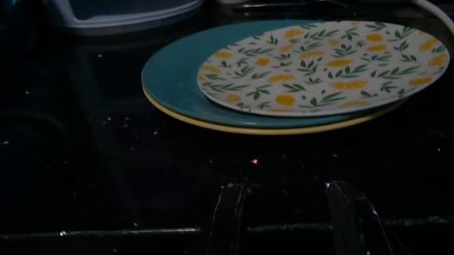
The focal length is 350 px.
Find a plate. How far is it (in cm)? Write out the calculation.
Position in the image: (325, 68)
Opposite edges: (197, 76), (448, 61)
Size in pixels = √((448 − 197)² + (76 − 61)²) = 251 px
Physical size ≈ 19.0 cm
Distance from the camera = focal length × physical size / size in pixels = 350 × 19.0 / 251 = 26.5 cm
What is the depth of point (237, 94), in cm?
25.4
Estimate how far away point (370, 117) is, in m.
0.210
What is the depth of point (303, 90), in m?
0.253
